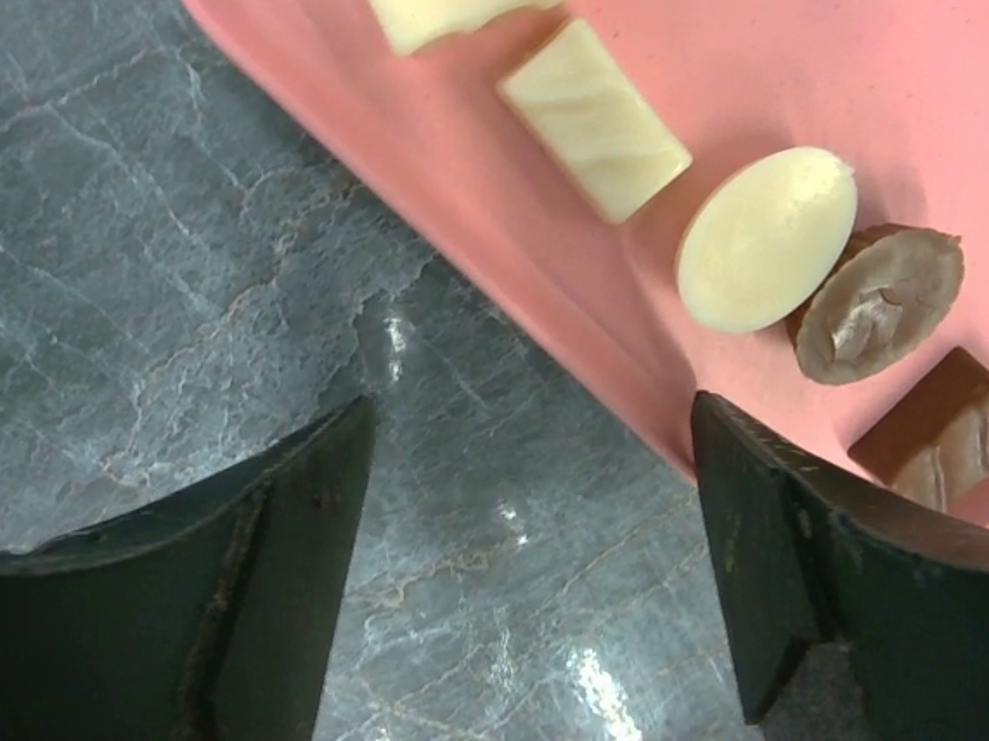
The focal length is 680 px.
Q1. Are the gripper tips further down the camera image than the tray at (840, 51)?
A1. yes

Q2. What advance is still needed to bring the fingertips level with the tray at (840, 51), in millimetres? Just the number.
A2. 46

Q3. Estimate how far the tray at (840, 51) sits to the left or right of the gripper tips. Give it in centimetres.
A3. 6.2 to the right

